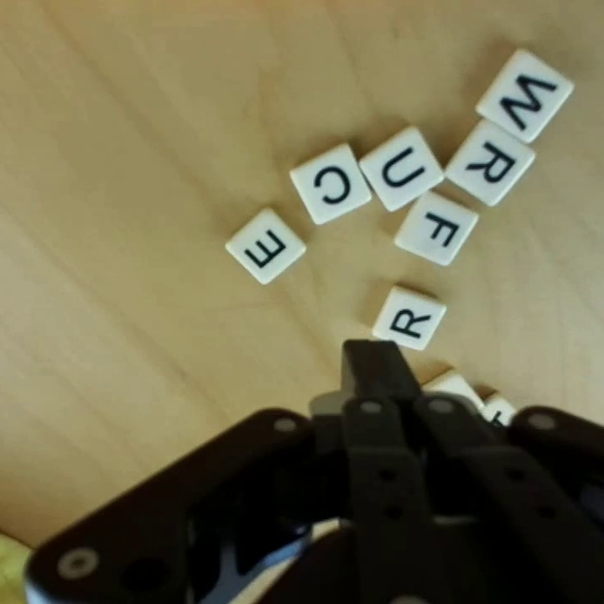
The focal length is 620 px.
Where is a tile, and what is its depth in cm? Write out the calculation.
Location: (529, 91)
Edge pixels: (496, 77), (552, 116)
Size in the image = √((552 − 496)² + (116 − 77)²) = 68 px
Physical size ≈ 1.9 cm
Depth = focal length × physical size / size in the image = 620 × 1.9 / 68 = 17.3 cm
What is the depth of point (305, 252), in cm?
19.4
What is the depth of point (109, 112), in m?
0.18
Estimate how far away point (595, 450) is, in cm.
11.1
